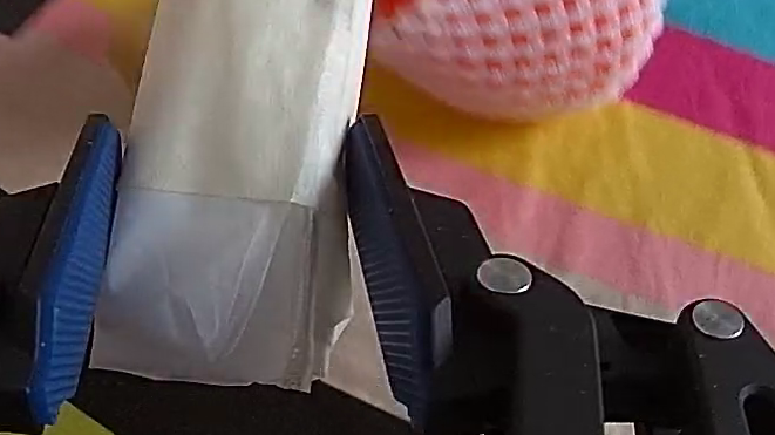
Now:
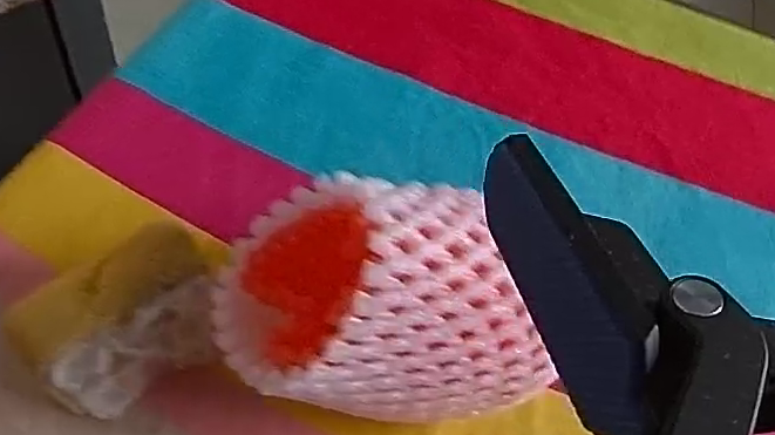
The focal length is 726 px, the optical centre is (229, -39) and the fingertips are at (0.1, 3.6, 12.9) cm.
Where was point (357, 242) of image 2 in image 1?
out of view
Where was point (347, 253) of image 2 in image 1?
out of view
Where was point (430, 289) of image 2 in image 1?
out of view
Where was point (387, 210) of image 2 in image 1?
out of view
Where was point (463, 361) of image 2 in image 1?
[560, 33]
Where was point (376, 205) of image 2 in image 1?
out of view
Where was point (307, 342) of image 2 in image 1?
out of view
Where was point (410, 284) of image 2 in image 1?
out of view
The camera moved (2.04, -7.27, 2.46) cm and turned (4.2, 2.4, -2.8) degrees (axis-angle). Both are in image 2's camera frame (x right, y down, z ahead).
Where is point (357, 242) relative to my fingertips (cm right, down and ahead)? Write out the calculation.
In image 1: out of view, so can't triangulate
Depth by eye ≈ 16.3 cm
Right of the camera ≈ 3.1 cm
Down from the camera ≈ 6.8 cm
From the fingertips = (right, down, depth) − fingertips = (3.1, 6.8, 16.3) − (0.1, 3.6, 12.9) = (3.0, 3.2, 3.4) cm
Between the fingers? no
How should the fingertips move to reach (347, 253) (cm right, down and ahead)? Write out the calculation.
In image 1: out of view, so can't triangulate
Depth by eye ≈ 16.3 cm
Right of the camera ≈ 2.8 cm
Down from the camera ≈ 7.1 cm
From the fingertips = (right, down, depth) − fingertips = (2.8, 7.1, 16.3) − (0.1, 3.6, 12.9) = (2.7, 3.5, 3.4) cm
Between the fingers? no
